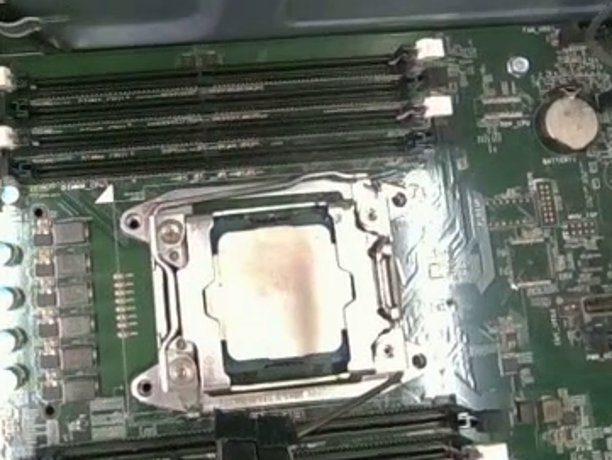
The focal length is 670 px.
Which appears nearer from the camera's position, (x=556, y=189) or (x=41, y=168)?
(x=41, y=168)

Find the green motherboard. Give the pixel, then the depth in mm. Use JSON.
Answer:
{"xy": [555, 280], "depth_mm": 257}

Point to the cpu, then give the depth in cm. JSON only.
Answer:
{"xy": [275, 297], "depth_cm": 22.8}

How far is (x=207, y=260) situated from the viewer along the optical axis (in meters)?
0.23

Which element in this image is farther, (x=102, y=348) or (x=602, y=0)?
(x=602, y=0)

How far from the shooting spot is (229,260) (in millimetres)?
227

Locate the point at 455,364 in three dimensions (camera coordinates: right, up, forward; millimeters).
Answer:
(51, -46, 246)

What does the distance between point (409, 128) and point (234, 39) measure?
0.07m

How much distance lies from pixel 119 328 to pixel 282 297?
0.06 meters

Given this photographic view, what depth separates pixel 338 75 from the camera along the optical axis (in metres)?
0.25

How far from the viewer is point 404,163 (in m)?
0.25

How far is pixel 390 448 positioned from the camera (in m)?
0.24

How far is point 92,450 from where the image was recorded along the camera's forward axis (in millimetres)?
217

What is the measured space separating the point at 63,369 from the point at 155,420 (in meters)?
0.04

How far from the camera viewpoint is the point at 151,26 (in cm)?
22.8

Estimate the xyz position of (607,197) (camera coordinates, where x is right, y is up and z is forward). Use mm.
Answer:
(111, 12, 264)

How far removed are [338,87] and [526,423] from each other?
0.443 ft

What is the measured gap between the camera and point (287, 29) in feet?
0.80
